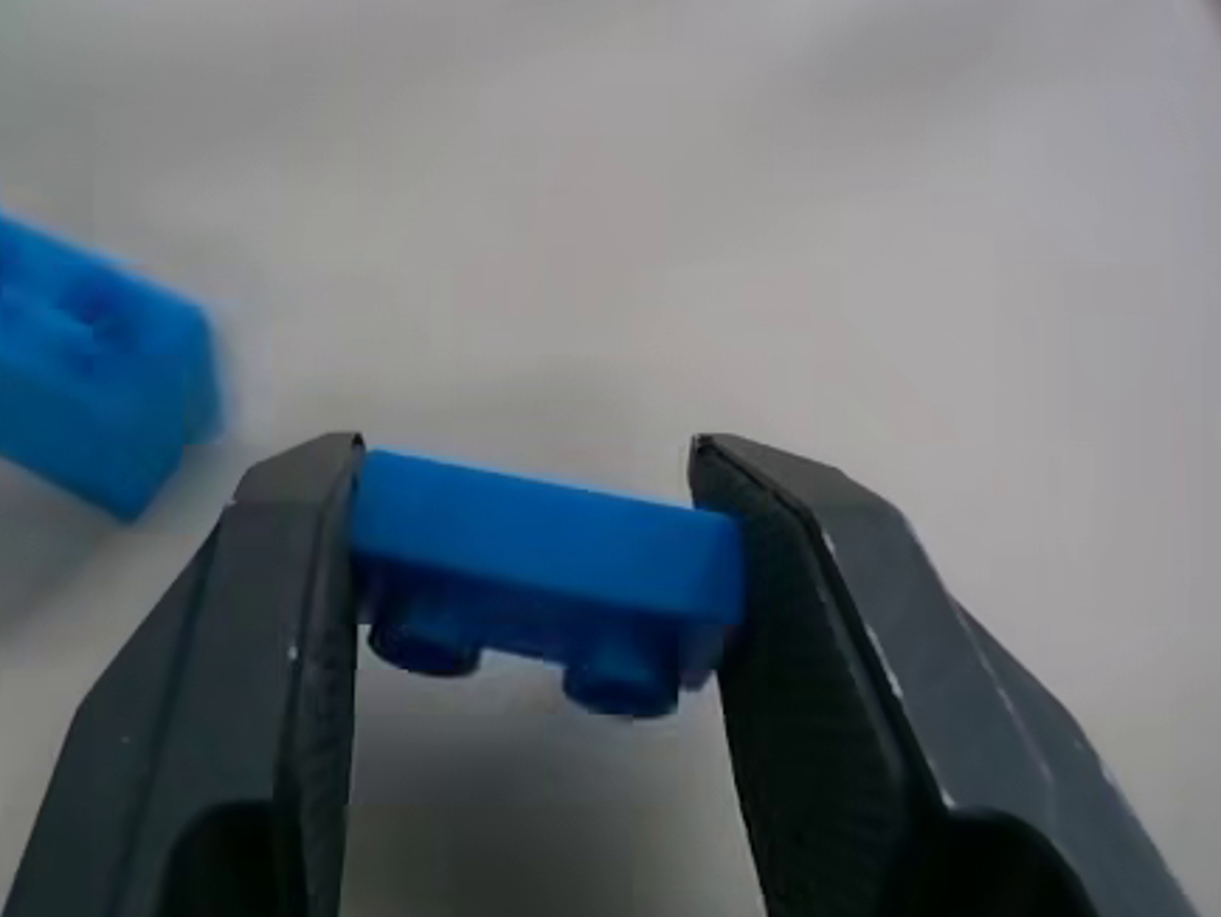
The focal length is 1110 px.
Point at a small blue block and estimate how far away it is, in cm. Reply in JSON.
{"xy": [535, 541], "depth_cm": 8.7}
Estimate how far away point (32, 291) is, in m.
0.112
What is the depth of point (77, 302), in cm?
11.1
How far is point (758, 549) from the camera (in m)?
0.084
